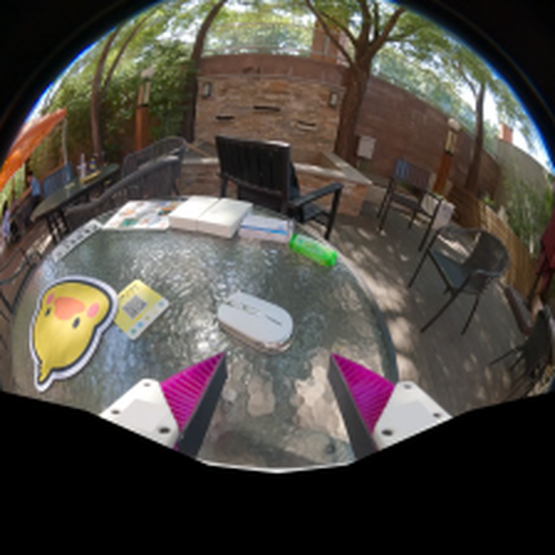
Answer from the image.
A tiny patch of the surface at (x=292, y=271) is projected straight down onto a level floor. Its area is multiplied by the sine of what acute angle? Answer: 90°
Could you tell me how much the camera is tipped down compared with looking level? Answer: 42°
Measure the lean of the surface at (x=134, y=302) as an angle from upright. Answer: 89°
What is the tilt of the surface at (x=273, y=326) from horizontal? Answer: 7°
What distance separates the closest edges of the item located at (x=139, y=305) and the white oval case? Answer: 0.082 meters
